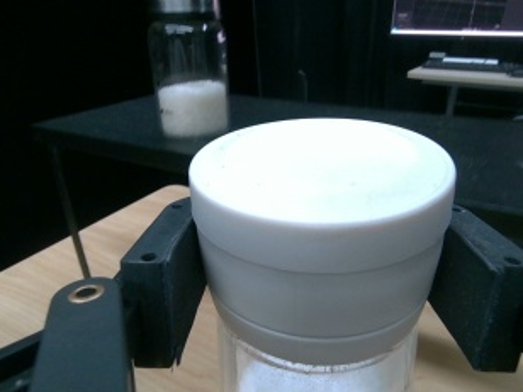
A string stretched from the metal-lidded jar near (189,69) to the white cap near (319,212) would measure 22.8 centimetres.
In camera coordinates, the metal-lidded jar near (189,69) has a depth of 26.3 centimetres.
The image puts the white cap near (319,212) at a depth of 6.4 centimetres.
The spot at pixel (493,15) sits 157.3 centimetres from the camera.
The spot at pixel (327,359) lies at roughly 7.5 centimetres from the camera.
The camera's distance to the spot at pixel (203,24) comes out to 26.2 centimetres.
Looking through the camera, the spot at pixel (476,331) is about 7.3 centimetres away.
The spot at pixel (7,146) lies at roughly 107.4 centimetres from the camera.
